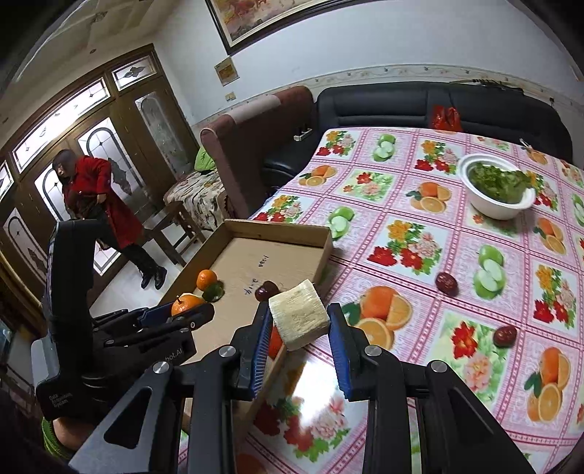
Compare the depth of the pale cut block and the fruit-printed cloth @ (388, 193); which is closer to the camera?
the pale cut block
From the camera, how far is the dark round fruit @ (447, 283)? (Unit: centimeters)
Around 21.3 cm.
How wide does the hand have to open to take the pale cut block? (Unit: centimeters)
2.7 cm, roughly.
